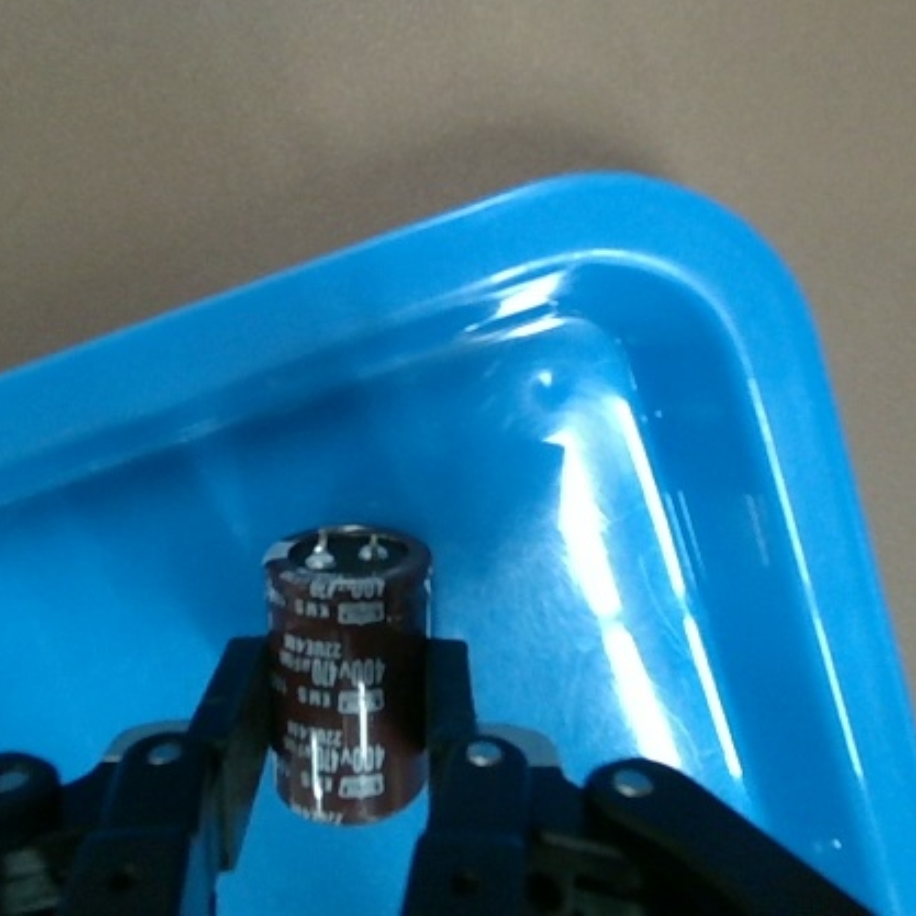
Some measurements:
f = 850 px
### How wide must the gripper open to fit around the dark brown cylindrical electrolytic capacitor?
roughly 0.026 m

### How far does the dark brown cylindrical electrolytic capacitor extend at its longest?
roughly 0.051 m

